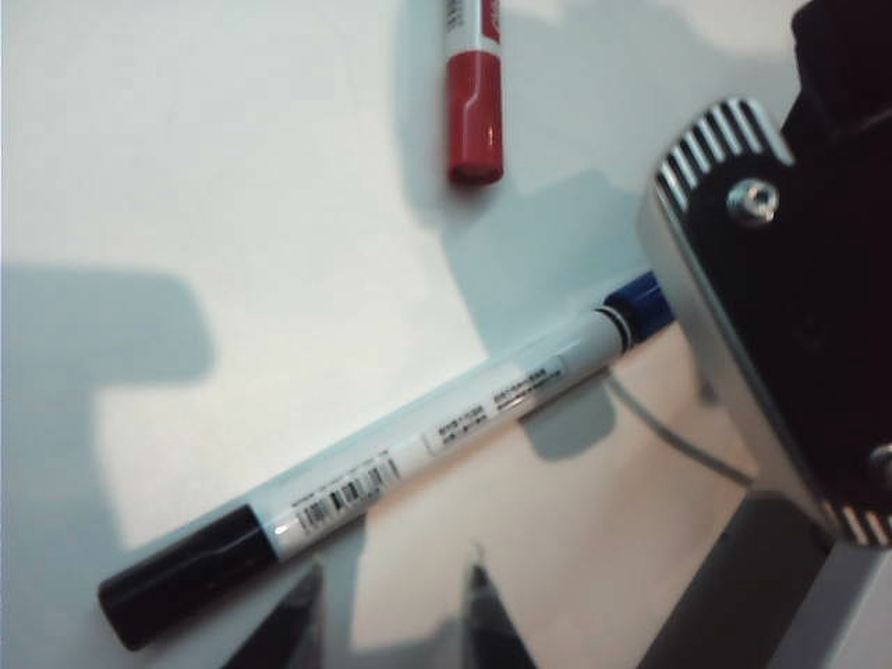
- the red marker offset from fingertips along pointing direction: 11 centimetres
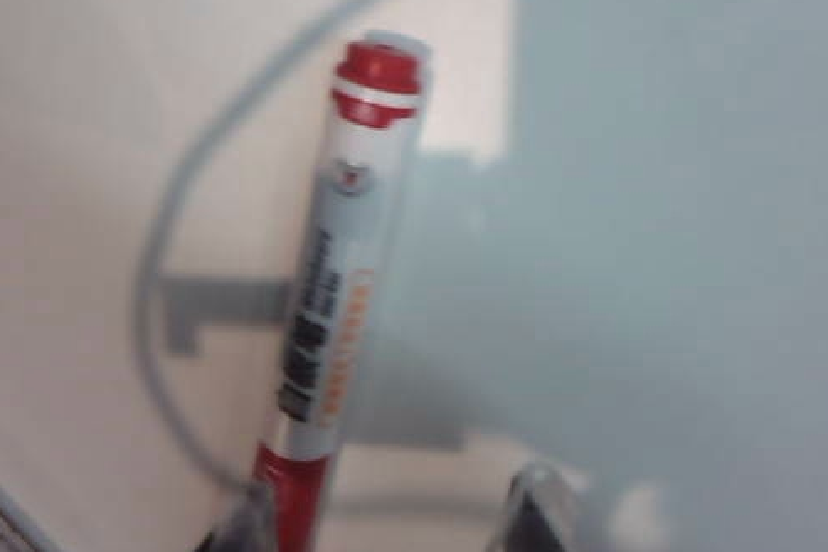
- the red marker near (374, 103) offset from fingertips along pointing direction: 6 centimetres
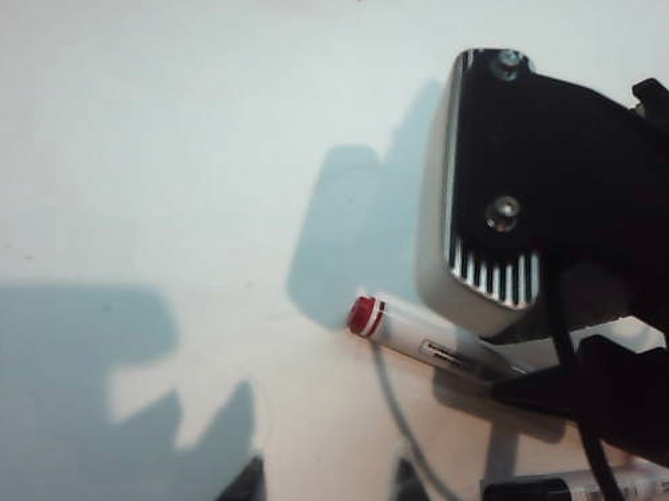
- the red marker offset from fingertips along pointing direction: 13 centimetres
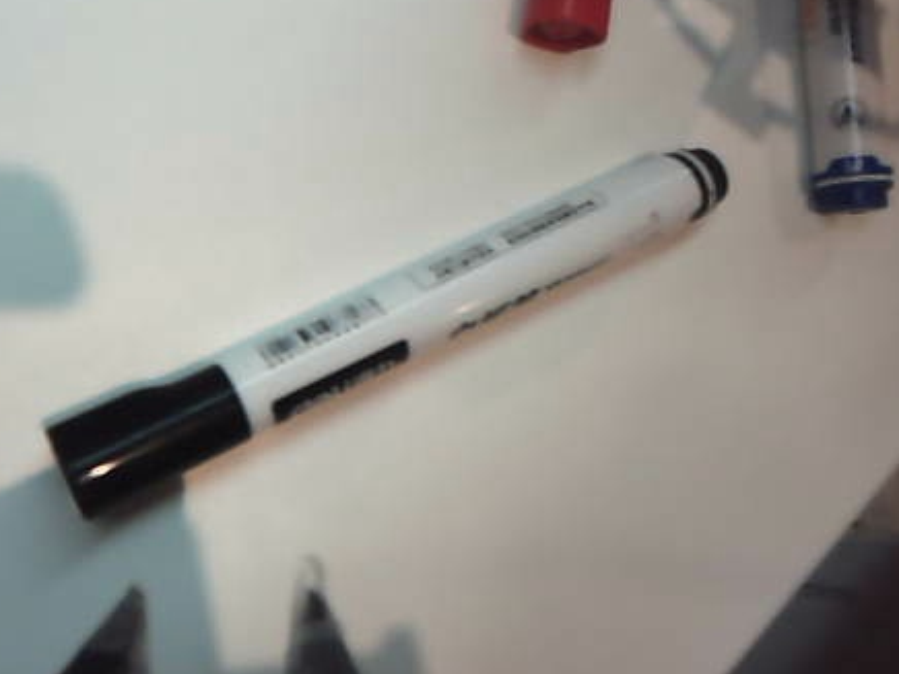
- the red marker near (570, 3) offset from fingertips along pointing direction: 12 centimetres
